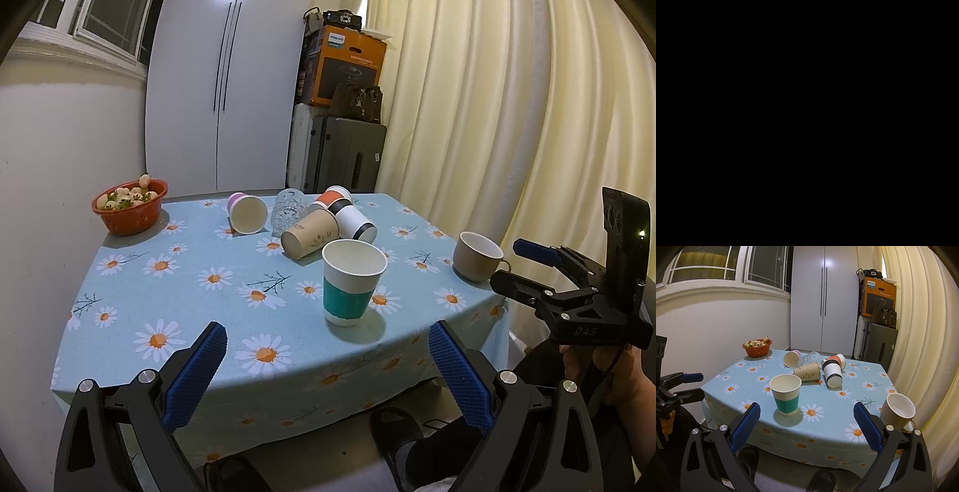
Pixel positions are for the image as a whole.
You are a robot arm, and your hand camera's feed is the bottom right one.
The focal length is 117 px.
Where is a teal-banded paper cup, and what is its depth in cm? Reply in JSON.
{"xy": [786, 395], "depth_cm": 24.3}
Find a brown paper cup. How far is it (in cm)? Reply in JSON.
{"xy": [807, 372], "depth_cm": 39.9}
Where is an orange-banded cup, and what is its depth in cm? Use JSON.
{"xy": [839, 358], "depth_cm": 47.8}
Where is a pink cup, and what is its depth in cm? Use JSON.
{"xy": [791, 359], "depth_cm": 51.3}
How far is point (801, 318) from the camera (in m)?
1.640
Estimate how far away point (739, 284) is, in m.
0.610
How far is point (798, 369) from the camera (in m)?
0.403
